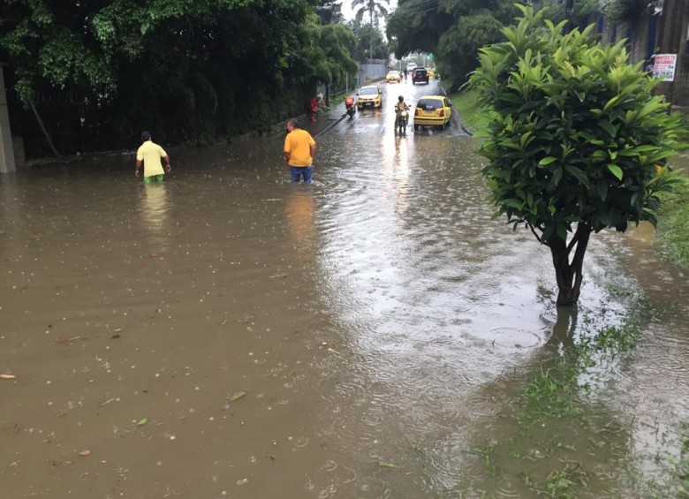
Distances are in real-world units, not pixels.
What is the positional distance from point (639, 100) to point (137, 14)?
1110cm

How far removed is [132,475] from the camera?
325 cm

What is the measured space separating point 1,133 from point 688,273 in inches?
587

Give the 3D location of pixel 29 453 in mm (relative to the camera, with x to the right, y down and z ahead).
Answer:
(-1816, 1177, 3449)

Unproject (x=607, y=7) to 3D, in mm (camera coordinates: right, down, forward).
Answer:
(11423, -10520, 26000)

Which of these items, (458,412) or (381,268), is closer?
(458,412)

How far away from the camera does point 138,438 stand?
3.58m

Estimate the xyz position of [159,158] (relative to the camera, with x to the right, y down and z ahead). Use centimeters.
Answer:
(-406, -200, 1313)

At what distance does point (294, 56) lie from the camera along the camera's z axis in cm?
2756

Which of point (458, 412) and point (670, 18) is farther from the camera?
point (670, 18)

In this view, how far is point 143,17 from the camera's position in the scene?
12.7 meters

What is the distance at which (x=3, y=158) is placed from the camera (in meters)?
14.8

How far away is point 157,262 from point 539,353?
4540mm

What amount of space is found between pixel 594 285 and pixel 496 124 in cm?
239

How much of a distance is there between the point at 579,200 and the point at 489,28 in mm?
36140

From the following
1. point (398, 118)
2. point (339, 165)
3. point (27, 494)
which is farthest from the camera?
point (398, 118)

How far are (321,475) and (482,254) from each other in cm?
489

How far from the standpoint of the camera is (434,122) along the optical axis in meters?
29.5

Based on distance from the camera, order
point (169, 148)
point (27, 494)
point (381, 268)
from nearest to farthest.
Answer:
point (27, 494)
point (381, 268)
point (169, 148)

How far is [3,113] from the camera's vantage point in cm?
1463

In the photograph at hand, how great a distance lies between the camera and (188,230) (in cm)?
883

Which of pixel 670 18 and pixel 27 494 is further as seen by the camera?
pixel 670 18

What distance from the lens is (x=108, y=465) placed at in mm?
3334
